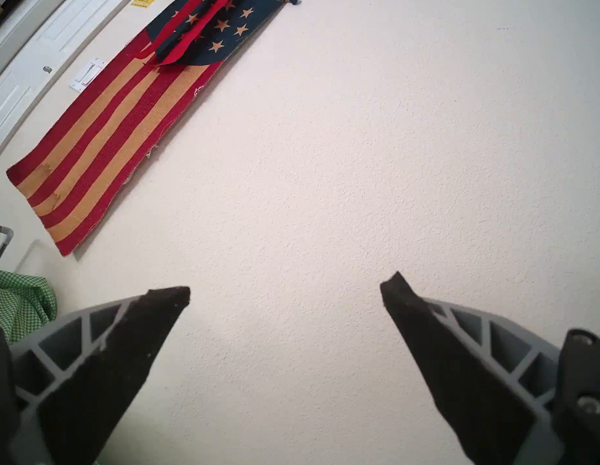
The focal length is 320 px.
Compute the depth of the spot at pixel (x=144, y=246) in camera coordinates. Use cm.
roughly 52.6 cm
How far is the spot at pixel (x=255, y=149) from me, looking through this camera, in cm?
roughly 53.1 cm
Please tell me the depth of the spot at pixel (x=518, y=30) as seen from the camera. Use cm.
roughly 48.1 cm
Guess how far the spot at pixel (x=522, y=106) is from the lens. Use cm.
roughly 44.1 cm
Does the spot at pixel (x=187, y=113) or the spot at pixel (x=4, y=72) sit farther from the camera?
the spot at pixel (x=4, y=72)
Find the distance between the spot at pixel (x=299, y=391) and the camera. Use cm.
roughly 40.1 cm
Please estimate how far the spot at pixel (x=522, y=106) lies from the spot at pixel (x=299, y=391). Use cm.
roughly 52.3 cm
